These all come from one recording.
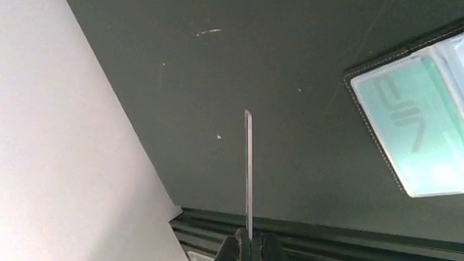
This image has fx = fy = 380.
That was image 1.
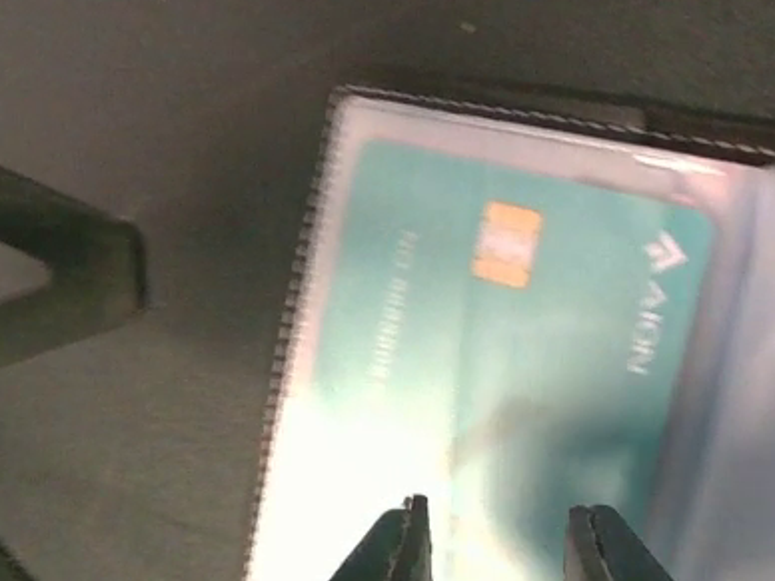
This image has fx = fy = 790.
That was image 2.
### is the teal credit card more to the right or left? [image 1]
right

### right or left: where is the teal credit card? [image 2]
right

